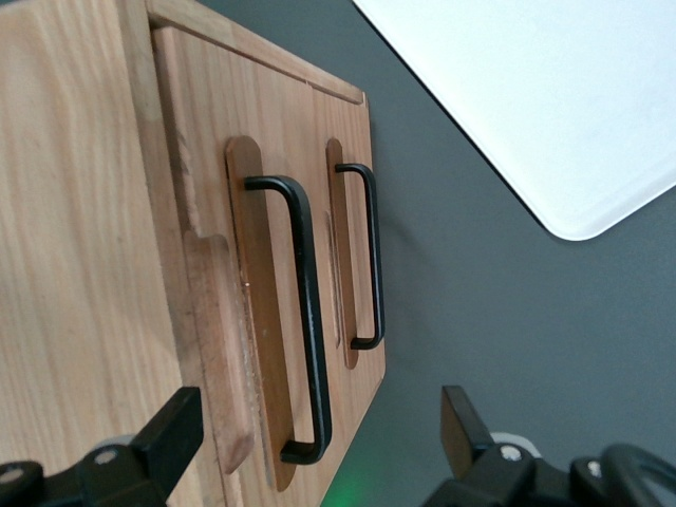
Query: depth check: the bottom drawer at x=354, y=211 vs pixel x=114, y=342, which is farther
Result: The bottom drawer at x=354, y=211
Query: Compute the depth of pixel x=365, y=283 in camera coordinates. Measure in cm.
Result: 42.1 centimeters
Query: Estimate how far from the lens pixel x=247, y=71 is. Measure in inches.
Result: 8.7 inches
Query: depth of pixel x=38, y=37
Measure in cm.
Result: 16.5 centimeters
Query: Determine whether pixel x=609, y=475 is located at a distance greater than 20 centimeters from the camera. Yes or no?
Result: No
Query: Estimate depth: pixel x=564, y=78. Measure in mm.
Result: 384 millimeters
